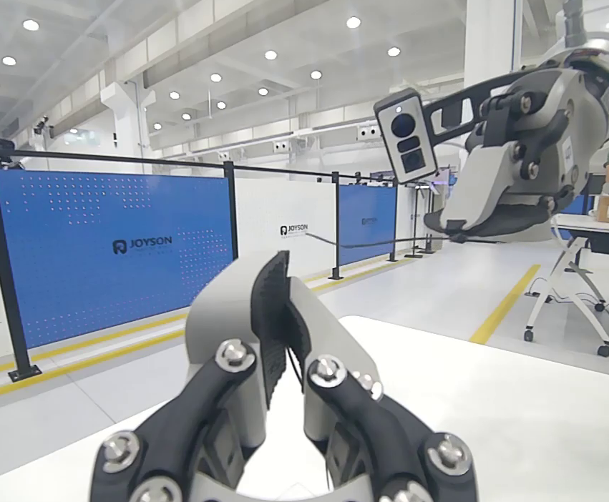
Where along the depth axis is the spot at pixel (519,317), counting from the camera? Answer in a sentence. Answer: From where the picture was taken, the spot at pixel (519,317) is about 233.0 cm away.
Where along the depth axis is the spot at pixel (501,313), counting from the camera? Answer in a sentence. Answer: From where the picture was taken, the spot at pixel (501,313) is about 241.7 cm away.
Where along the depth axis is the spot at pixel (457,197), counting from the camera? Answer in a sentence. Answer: From where the picture was taken, the spot at pixel (457,197) is about 20.7 cm away.
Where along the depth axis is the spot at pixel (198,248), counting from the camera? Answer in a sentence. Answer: From where the picture was taken, the spot at pixel (198,248) is about 233.5 cm away.
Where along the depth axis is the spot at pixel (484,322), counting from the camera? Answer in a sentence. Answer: From where the picture was taken, the spot at pixel (484,322) is about 227.3 cm away.
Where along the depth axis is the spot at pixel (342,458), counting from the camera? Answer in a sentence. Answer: From where the picture was taken, the spot at pixel (342,458) is about 7.9 cm away.
